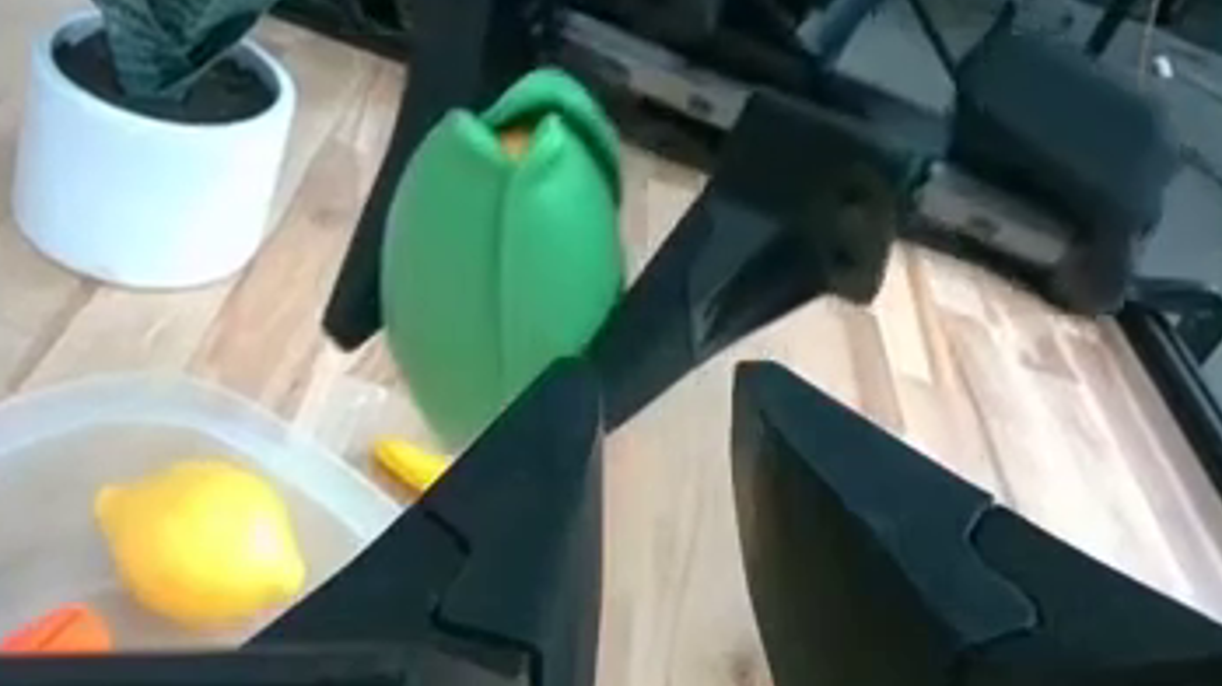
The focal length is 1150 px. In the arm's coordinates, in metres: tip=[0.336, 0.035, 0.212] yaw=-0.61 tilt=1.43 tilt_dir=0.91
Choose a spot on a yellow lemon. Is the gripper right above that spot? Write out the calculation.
Yellow lemon: pixel (190, 519)
Spot straight below the gripper: below the picture
Gap right in the picture ≈ -0.060 m
Gap up in the picture ≈ 0.142 m
Picture right, in the arm's axes = (cos(yaw), sin(yaw)) = (cos(-0.61), sin(-0.61)) = (0.820, -0.573)
Picture up, in the arm's axes = (-sin(yaw), cos(yaw)) = (0.573, 0.820)
Move = gap right × picture right + gap up × picture up = -0.060 × (0.820, -0.573) + 0.142 × (0.573, 0.820) = (0.032, 0.151) m
Target = tip + move = (0.336, 0.035) + (0.032, 0.151) = (0.368, 0.186) m
Distance to move = √(0.032² + 0.151²) = 0.154 m
Lined up (within 0.02 m)? 0.154 ≥ 0.02, so no
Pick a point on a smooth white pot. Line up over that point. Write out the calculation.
Smooth white pot: pixel (145, 194)
Spot straight below the gripper: below the picture
Gap right in the picture ≈ -0.119 m
Gap up in the picture ≈ 0.280 m
Picture right, in the arm's axes = (cos(yaw), sin(yaw)) = (cos(-0.61), sin(-0.61)) = (0.820, -0.573)
Picture up, in the arm's axes = (-sin(yaw), cos(yaw)) = (0.573, 0.820)
Move = gap right × picture right + gap up × picture up = -0.119 × (0.820, -0.573) + 0.280 × (0.573, 0.820) = (0.063, 0.298) m
Target = tip + move = (0.336, 0.035) + (0.063, 0.298) = (0.399, 0.333) m
Distance to move = √(0.063² + 0.298²) = 0.305 m
Lined up before the move (within 0.02 m)? 0.305 ≥ 0.02, so no
